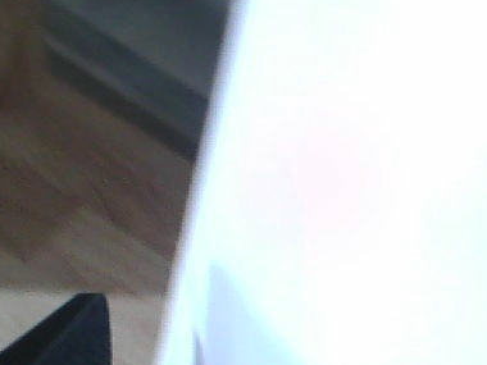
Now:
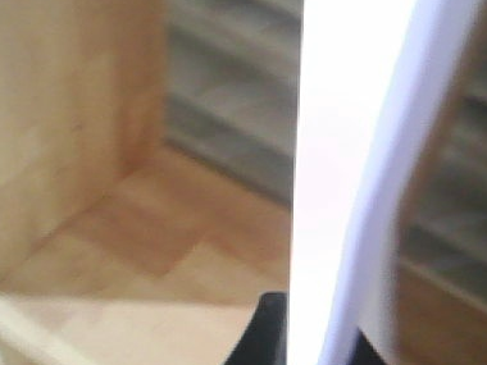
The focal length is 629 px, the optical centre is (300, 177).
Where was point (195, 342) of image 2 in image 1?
hidden
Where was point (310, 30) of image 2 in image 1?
moved
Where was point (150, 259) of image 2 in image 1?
[17, 230]
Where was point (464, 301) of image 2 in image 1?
hidden
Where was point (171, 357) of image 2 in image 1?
out of view
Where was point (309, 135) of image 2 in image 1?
moved
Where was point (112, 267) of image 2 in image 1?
out of view
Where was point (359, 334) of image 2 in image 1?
on the gripper
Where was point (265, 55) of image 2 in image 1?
out of view
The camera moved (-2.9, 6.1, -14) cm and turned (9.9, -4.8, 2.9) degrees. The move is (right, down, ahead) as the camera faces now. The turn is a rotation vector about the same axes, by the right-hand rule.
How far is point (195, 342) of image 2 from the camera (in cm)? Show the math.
In image 1: hidden, so can't triangulate
Estimated depth ≈ 61.8 cm
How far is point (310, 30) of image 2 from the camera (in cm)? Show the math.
In image 1: it moved, so can't triangulate
Estimated depth ≈ 6.2 cm
